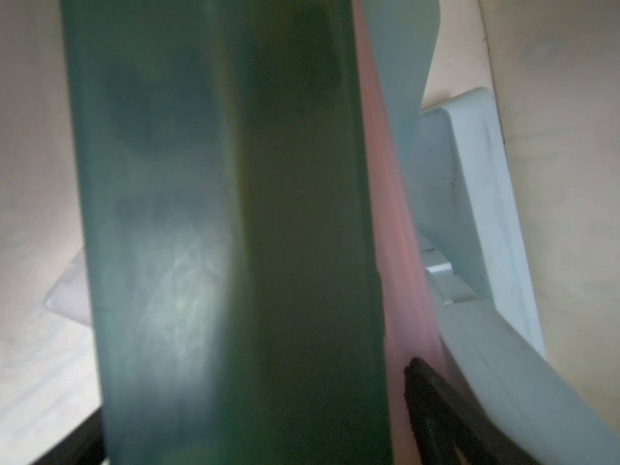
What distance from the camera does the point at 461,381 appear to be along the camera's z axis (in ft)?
0.277

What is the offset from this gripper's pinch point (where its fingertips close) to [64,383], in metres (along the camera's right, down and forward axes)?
(-0.145, 0.039, 0.054)

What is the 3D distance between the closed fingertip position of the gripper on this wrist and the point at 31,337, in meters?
0.161

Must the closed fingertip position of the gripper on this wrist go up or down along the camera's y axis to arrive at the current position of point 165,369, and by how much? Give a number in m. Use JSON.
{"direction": "up", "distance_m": 0.021}

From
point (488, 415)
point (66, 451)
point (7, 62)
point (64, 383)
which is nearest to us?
point (66, 451)

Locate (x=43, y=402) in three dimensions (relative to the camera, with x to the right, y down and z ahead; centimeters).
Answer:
(-16.2, 9.6, 14.5)

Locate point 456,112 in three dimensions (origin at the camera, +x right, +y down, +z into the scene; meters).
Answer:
(0.090, -0.070, 0.170)

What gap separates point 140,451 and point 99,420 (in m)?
0.016

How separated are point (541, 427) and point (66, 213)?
0.222 m

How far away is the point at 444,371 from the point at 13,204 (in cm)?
21.8

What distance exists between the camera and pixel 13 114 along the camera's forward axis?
125mm

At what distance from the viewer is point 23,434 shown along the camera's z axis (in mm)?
140

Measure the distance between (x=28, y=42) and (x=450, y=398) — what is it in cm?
24.3

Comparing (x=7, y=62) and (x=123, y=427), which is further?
(x=7, y=62)

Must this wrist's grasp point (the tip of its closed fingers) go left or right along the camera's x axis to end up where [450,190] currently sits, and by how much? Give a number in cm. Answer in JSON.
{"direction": "right", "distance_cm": 10.2}

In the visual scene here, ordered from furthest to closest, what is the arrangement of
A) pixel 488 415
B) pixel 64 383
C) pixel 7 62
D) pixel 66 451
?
pixel 64 383
pixel 7 62
pixel 488 415
pixel 66 451

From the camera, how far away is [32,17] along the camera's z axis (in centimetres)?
12.5

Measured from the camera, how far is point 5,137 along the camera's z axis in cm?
12.4

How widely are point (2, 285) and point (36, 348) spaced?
0.039m

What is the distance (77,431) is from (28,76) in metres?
0.172

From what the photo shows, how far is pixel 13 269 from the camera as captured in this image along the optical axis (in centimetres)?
13.1

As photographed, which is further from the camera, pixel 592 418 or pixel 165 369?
pixel 592 418

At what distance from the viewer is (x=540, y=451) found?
0.221 ft

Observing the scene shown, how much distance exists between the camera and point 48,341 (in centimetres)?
14.4

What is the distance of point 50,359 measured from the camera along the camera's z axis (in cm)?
14.5

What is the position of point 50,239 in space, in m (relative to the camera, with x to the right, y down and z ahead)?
(-0.152, 0.004, 0.139)

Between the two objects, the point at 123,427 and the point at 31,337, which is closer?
the point at 123,427
